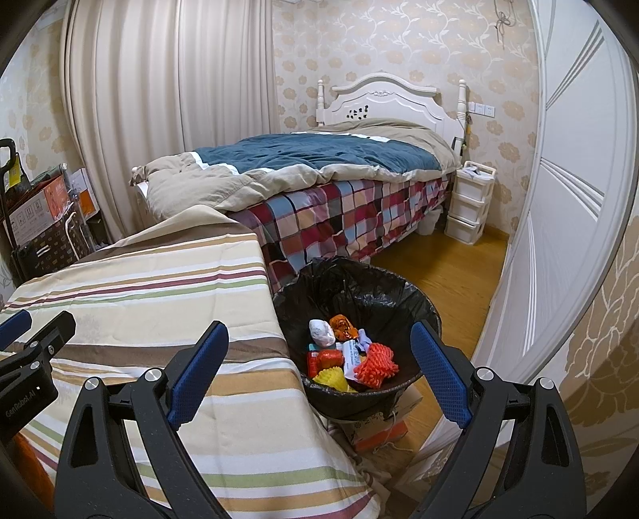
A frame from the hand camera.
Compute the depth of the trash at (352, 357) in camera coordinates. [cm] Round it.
39 cm
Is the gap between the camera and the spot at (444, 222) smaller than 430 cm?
yes
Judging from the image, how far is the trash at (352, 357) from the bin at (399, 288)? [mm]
151 mm
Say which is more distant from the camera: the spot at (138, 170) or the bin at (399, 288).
the spot at (138, 170)
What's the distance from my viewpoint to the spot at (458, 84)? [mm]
1376 mm
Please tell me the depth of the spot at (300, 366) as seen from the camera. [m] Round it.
0.38 m
